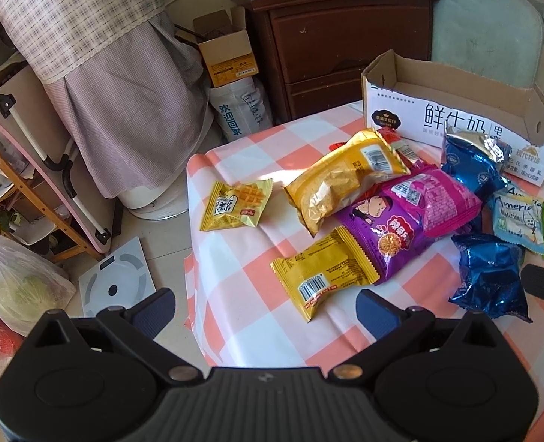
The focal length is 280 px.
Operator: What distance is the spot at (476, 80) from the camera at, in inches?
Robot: 13.6in
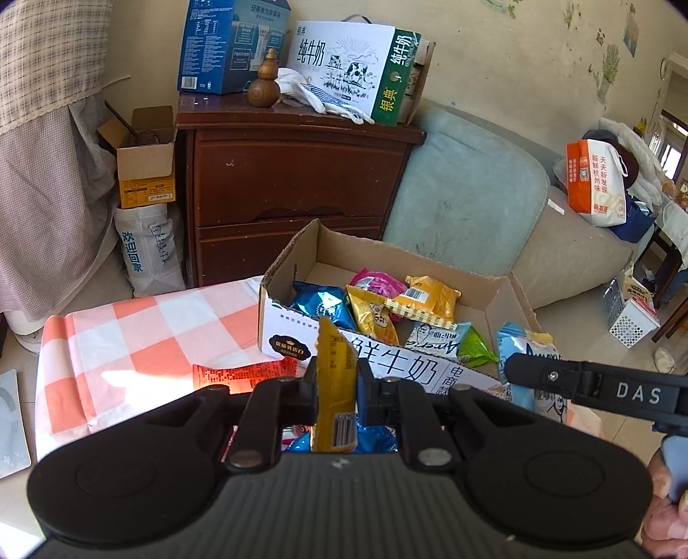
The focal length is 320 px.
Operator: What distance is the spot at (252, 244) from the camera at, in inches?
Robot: 24.7in
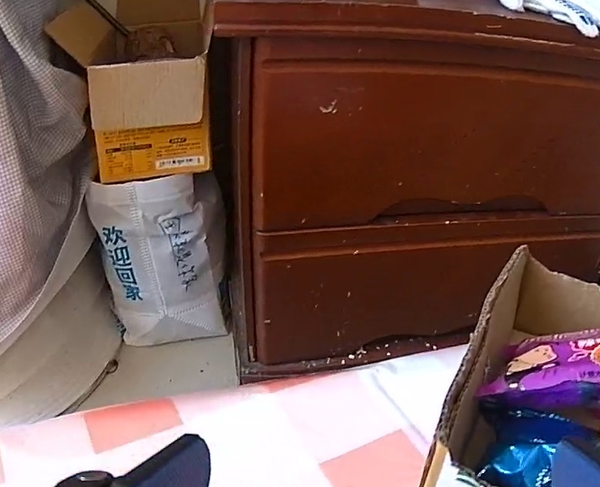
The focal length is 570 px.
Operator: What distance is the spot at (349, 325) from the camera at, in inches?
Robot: 24.6in
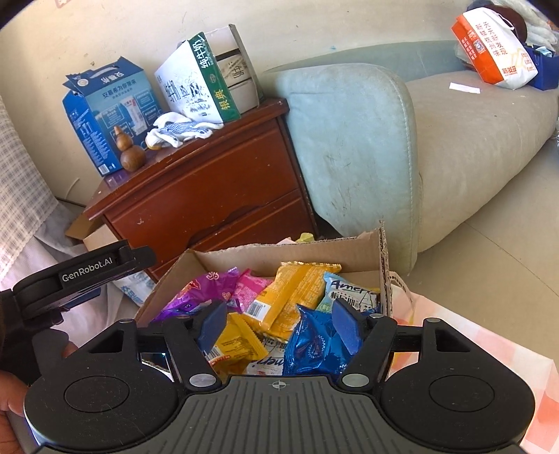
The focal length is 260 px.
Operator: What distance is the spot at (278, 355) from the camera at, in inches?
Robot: 9.7in
